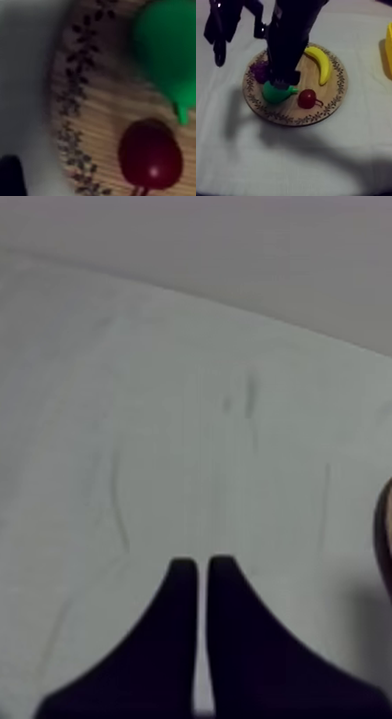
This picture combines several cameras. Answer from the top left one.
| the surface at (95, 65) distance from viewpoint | 319 millimetres |
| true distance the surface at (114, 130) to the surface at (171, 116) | 47 millimetres |
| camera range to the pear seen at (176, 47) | 281 millimetres |
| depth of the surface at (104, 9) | 311 millimetres |
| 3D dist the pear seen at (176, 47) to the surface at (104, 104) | 75 millimetres |
